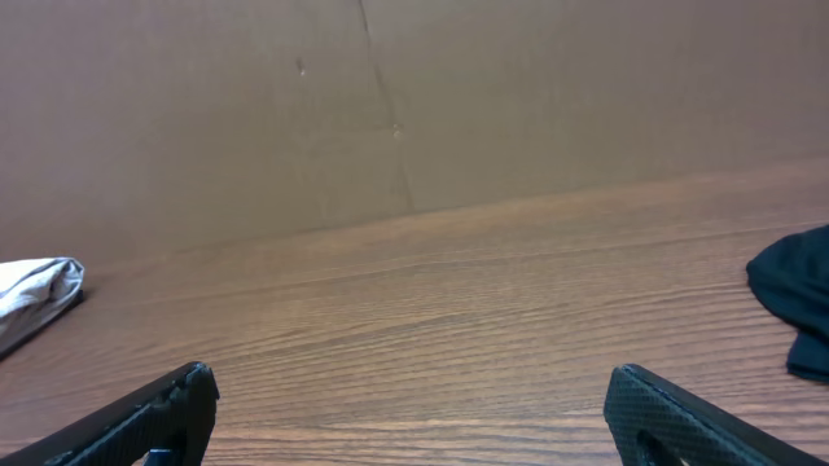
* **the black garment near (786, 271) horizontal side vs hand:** right
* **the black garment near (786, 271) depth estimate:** 13.6 in
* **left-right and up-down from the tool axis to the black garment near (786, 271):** right by 12.2 in and down by 4.0 in
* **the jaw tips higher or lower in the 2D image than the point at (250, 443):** higher
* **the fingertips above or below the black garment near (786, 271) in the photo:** below
